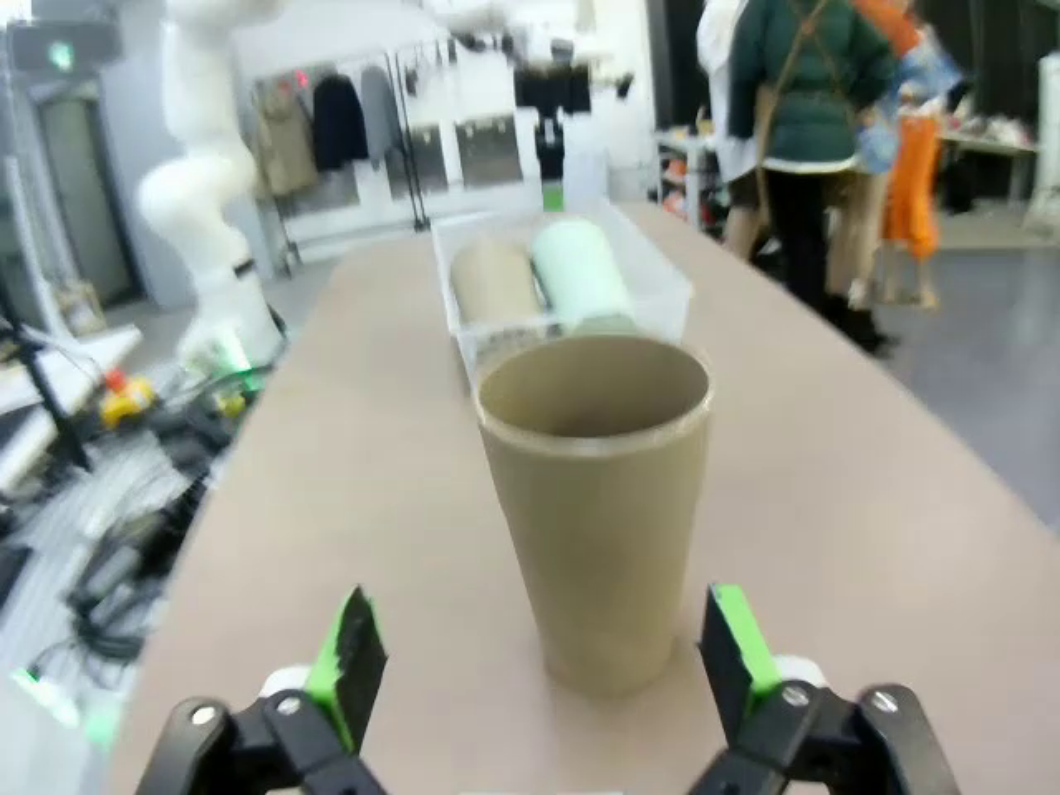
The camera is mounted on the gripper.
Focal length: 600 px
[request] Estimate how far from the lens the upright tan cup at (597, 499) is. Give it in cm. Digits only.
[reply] 18.5
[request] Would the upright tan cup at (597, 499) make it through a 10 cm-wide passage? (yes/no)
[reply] Yes.
